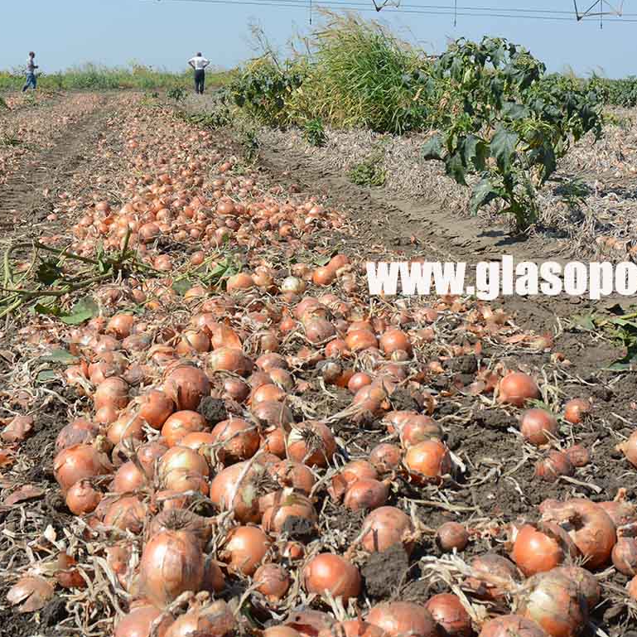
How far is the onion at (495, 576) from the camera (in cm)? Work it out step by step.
Endpoints: (465, 579), (519, 578)
Actual span ≈ 12.4 cm
Apparent span = √((519 - 465)² + (579 - 578)²) = 54 px
Focal length ≈ 770 px
Depth = focal length × actual span / apparent span = 770 × 12.4 / 54 = 176.8 cm
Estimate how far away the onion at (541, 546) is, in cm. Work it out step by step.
Endpoints: (510, 548), (566, 548)
Actual span ≈ 13.2 cm
Apparent span = 566 - 510 = 56 px
Depth = focal length × actual span / apparent span = 770 × 13.2 / 56 = 181.5 cm
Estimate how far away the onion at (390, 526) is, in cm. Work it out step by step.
Endpoints: (361, 529), (415, 529)
Actual span ≈ 13.4 cm
Apparent span = 415 - 361 = 54 px
Depth = focal length × actual span / apparent span = 770 × 13.4 / 54 = 191.1 cm
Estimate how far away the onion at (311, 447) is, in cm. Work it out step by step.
Endpoints: (286, 444), (336, 444)
Actual span ≈ 14.8 cm
Apparent span = 336 - 286 = 50 px
Depth = focal length × actual span / apparent span = 770 × 14.8 / 50 = 227.9 cm
